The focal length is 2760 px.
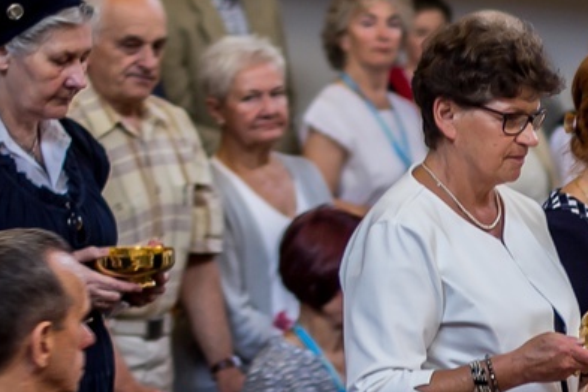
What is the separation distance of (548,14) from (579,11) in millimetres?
125

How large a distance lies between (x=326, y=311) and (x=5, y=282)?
6.65 ft

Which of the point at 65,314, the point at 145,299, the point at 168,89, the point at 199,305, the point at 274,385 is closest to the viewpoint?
the point at 65,314

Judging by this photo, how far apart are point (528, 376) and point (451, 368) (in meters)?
0.22

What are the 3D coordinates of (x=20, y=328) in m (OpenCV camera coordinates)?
(-0.37, 0.18, 3.74)

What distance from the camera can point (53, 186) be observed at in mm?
4744

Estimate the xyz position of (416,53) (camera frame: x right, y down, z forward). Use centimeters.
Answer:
(41, -48, 921)

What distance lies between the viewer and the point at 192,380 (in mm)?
7148

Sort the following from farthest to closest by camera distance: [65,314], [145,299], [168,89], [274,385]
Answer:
[168,89]
[274,385]
[145,299]
[65,314]

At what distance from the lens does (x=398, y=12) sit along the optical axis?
843cm

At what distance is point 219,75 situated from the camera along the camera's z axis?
735cm

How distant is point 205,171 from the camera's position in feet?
22.1

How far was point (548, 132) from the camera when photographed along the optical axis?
943 cm

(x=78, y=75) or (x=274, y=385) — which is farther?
(x=274, y=385)

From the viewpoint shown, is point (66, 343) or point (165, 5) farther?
point (165, 5)

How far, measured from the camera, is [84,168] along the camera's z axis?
196 inches

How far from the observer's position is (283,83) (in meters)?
7.42

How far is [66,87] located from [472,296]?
3.15 ft

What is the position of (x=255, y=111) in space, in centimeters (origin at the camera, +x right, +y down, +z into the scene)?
(-10, -22, 727)

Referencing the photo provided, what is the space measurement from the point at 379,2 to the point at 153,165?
6.98ft

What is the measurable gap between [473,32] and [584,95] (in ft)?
1.92

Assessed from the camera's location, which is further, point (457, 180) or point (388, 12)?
point (388, 12)

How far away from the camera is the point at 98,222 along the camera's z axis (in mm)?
4834
